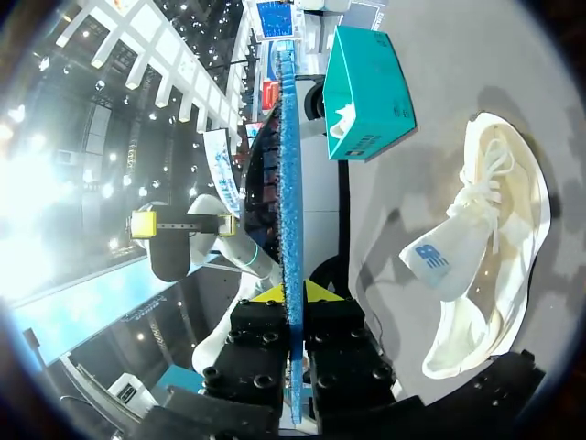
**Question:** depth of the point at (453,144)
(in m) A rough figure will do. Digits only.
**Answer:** 0.22

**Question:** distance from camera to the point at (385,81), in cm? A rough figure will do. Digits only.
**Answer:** 31

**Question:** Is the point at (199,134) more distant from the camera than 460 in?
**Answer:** No.

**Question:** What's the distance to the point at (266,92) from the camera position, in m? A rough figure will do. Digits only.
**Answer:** 6.11

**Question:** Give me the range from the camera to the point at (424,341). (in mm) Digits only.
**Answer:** 264

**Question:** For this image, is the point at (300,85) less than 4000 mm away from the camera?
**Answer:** Yes.

